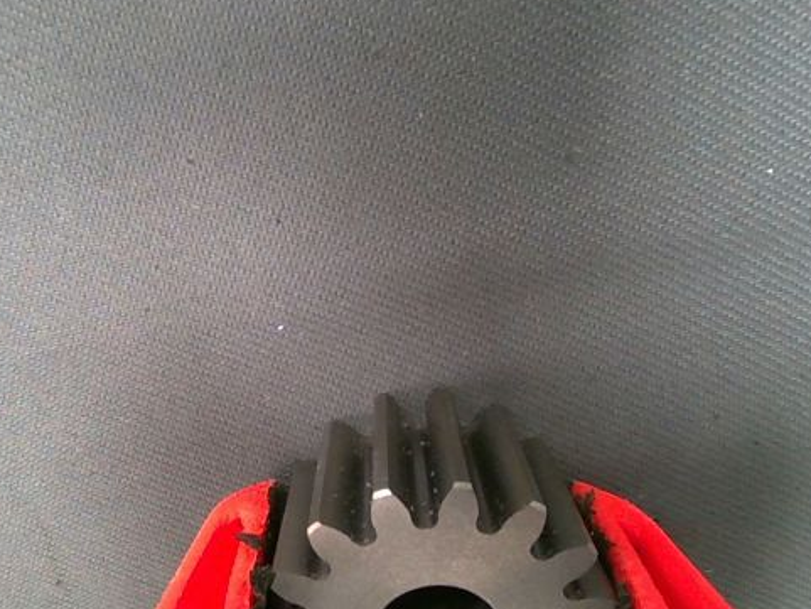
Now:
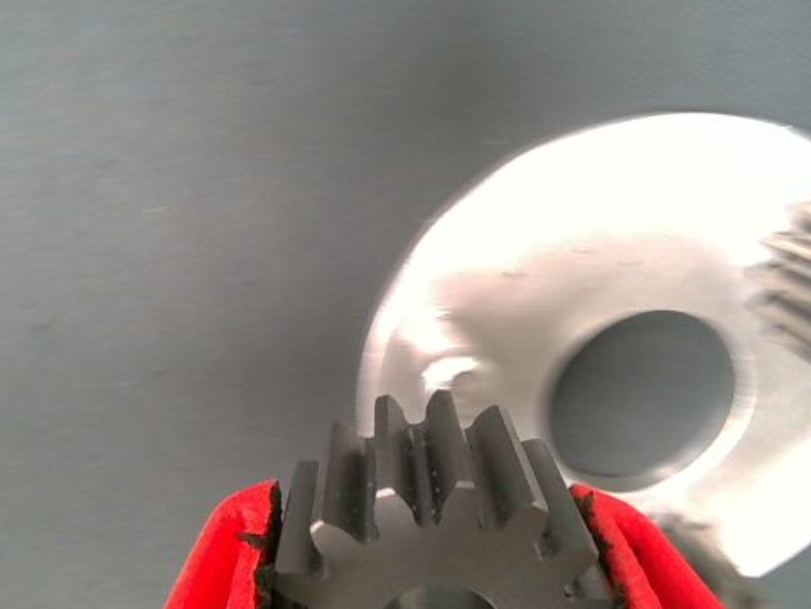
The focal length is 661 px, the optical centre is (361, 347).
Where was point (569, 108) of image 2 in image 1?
out of view
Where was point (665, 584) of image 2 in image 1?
on the gripper
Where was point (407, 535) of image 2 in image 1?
moved
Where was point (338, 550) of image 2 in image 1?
moved
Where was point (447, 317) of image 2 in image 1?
out of view
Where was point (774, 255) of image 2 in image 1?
out of view
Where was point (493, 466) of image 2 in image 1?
on the gripper
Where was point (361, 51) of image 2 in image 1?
out of view
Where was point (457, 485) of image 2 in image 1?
on the gripper
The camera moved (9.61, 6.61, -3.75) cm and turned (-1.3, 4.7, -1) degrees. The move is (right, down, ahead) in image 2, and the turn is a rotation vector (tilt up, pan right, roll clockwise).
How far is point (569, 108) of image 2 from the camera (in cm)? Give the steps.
Same point in image 1: out of view, so can't triangulate
Depth ≈ 14.5 cm
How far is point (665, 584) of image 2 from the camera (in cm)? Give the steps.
Same point in image 1: it moves with the camera, so can't triangulate
Depth ≈ 7.4 cm
